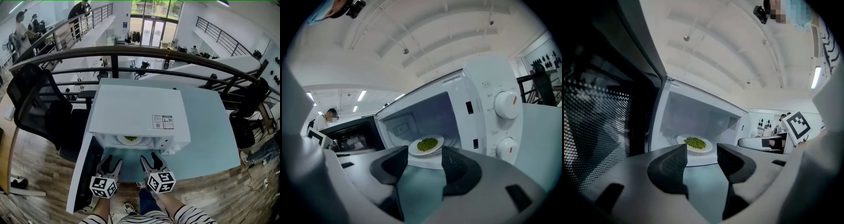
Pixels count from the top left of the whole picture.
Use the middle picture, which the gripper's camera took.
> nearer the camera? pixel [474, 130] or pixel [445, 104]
pixel [474, 130]
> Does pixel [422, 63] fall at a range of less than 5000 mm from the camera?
yes
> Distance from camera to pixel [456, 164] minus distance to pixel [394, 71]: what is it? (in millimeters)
-2535
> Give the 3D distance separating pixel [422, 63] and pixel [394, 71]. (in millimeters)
1646
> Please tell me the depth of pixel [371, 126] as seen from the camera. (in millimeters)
232
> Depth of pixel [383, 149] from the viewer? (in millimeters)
244
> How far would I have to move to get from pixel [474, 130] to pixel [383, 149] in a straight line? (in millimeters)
331
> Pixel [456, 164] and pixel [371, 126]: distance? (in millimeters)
306
